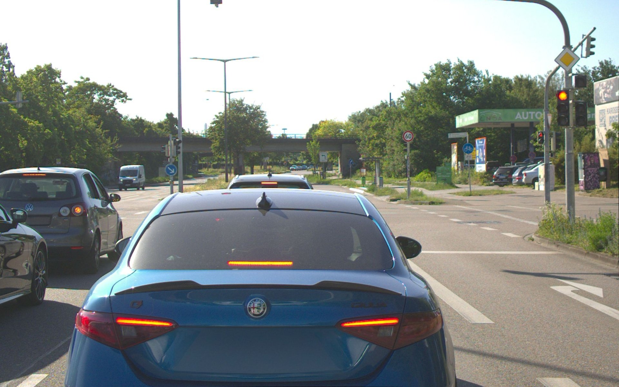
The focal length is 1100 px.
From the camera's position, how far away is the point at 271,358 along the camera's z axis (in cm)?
468

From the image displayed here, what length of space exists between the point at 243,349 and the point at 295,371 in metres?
0.25

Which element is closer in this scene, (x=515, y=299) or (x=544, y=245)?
(x=515, y=299)

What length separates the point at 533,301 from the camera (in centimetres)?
1341

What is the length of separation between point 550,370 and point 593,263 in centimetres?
1093

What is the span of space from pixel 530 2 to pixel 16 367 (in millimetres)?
18526

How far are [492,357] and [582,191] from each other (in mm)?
49113

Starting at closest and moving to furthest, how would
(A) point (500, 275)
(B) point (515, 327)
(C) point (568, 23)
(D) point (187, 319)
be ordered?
(D) point (187, 319), (B) point (515, 327), (A) point (500, 275), (C) point (568, 23)

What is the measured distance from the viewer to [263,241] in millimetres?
4654

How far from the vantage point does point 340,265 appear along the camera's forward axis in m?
5.12

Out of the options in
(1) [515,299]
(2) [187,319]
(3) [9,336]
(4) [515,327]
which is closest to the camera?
(2) [187,319]

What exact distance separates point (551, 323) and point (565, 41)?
1428 cm

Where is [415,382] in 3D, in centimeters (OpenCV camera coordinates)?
(45, 81, 465)

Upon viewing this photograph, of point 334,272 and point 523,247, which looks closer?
point 334,272

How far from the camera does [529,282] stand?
15767mm

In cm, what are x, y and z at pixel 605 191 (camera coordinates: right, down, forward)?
(1458, 10, 5410)

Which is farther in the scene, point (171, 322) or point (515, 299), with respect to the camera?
point (515, 299)

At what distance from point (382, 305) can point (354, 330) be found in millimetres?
153

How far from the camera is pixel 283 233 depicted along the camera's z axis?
5081mm

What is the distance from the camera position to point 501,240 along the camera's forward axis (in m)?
24.7

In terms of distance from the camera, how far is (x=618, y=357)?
30.7 feet

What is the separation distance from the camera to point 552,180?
2418 inches

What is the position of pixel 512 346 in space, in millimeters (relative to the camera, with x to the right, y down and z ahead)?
(1814, 1379, 9769)
